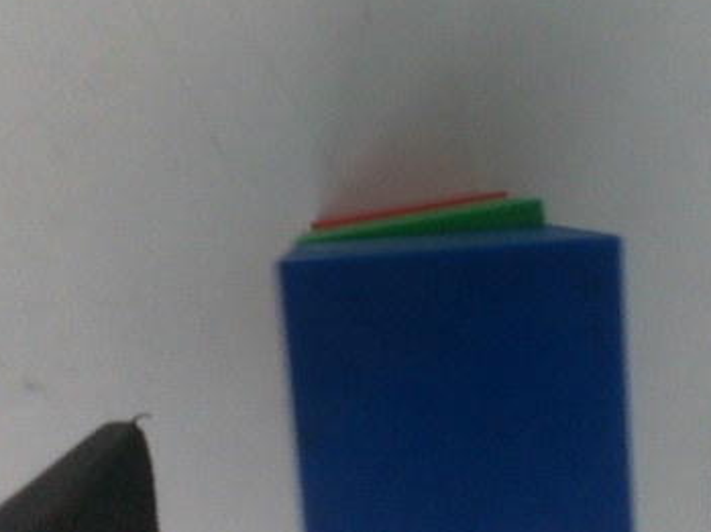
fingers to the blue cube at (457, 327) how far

approximately 3.7 centimeters

